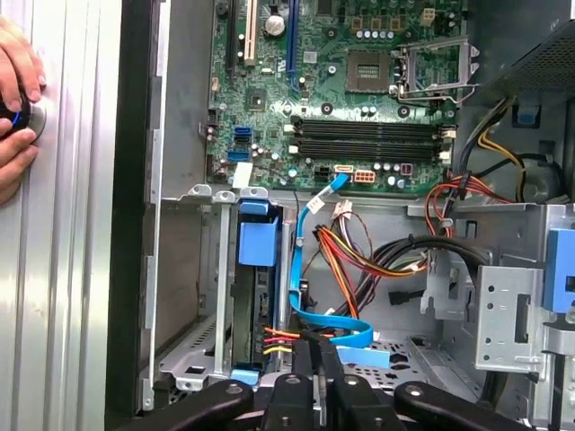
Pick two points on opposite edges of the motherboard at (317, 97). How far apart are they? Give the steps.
Real size ≈ 24.9 cm
Edges: (210, 97), (465, 97)
Apparent size = 465 - 210 = 255 px
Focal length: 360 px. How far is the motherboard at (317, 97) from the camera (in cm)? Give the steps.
Depth = focal length · real size / apparent size = 360 · 24.9 / 255 = 35.2 cm
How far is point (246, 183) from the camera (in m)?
0.301
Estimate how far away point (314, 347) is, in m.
0.151
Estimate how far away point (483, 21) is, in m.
0.311
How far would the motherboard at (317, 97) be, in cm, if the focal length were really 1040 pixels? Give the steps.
Depth = focal length · real size / apparent size = 1040 · 24.9 / 255 = 101.6 cm
